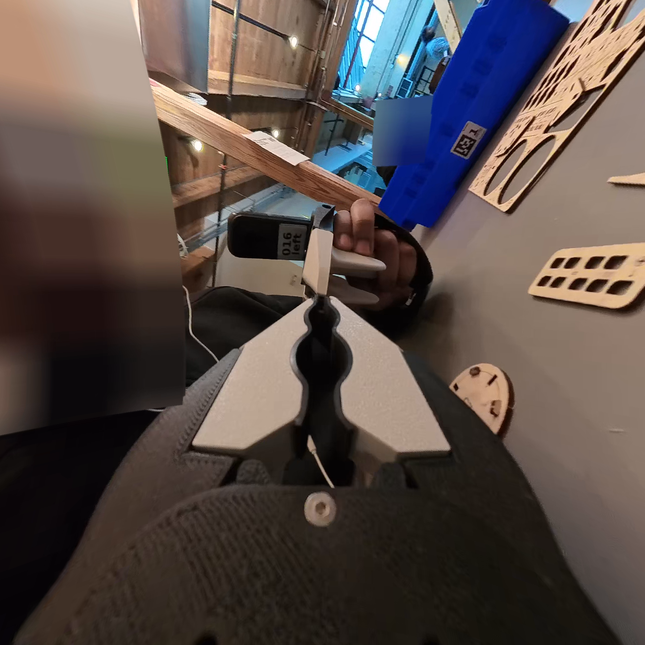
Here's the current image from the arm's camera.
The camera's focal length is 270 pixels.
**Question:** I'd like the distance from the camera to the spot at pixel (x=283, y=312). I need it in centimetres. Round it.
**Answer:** Close to 41 centimetres.

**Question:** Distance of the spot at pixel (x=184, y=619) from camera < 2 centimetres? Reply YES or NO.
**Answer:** NO

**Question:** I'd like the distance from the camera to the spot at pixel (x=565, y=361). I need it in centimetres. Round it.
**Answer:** Its depth is about 10 centimetres.

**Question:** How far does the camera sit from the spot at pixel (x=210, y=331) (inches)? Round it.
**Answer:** 14 inches from the camera.

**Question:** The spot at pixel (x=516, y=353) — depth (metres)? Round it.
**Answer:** I'd estimate 0.13 metres.

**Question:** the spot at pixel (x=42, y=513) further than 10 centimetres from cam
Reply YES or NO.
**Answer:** YES

